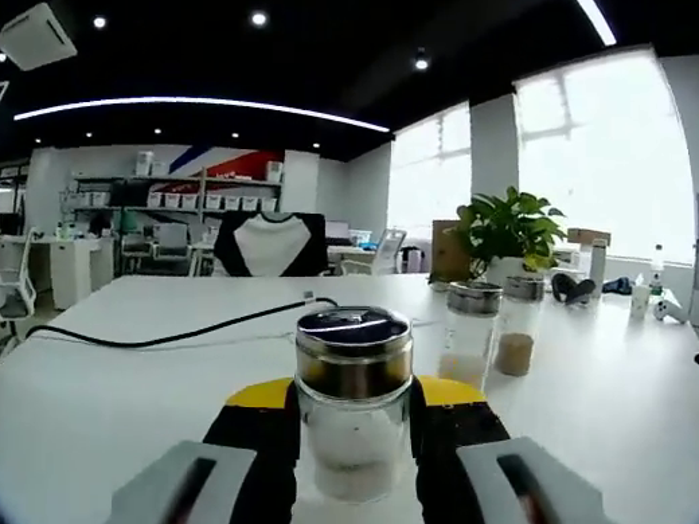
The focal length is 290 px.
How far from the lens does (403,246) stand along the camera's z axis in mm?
3960

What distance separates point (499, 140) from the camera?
2.43 m

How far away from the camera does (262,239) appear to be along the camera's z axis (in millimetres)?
1102

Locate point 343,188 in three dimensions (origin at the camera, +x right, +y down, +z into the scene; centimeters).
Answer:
(-12.4, -145.0, 547.8)

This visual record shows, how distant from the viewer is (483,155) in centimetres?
265.8

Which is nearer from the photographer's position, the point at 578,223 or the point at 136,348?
the point at 136,348

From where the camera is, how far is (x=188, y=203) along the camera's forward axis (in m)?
4.13

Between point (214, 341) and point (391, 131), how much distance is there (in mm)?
4473

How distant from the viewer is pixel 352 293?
79.3 centimetres

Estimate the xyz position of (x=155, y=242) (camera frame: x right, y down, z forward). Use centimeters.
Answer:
(-292.6, -27.3, 351.8)

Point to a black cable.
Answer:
(175,337)

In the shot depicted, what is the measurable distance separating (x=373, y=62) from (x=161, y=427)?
3.52 meters

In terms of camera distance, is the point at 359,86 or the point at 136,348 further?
the point at 359,86

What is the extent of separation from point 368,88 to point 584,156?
276.1 centimetres

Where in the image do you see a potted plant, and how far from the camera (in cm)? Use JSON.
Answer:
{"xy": [510, 223], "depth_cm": 79.9}

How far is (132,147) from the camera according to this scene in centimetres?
363.0

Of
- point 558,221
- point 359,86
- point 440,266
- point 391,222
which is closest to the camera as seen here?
point 440,266

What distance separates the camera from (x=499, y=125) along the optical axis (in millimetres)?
2416

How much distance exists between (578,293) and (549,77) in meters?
2.54

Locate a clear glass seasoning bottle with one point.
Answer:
(351, 438)
